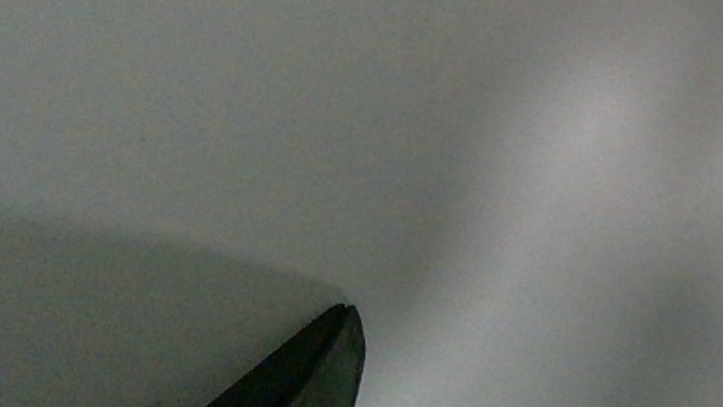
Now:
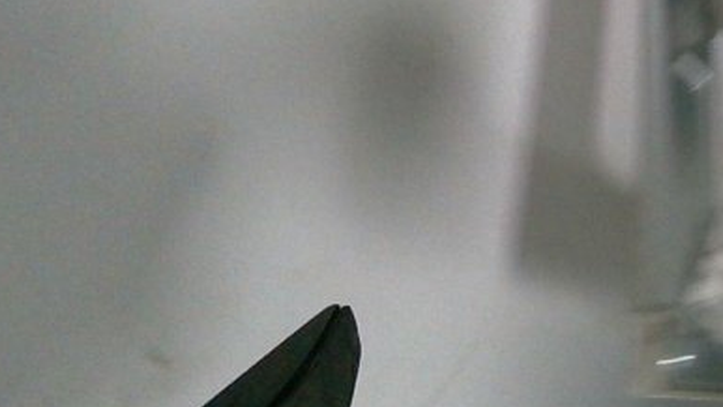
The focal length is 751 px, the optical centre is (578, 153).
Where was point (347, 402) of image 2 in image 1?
on the gripper
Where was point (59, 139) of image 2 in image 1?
out of view
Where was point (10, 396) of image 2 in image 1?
out of view
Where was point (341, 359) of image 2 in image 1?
on the gripper
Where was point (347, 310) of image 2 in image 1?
on the gripper
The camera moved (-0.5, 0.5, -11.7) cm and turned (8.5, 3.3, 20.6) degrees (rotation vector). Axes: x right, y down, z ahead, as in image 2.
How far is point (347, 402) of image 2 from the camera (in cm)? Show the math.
Same point in image 1: it moves with the camera, so can't triangulate
Depth by eye: about 9.8 cm
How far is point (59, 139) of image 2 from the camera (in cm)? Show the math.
Same point in image 1: out of view, so can't triangulate
Depth by eye: about 13.0 cm
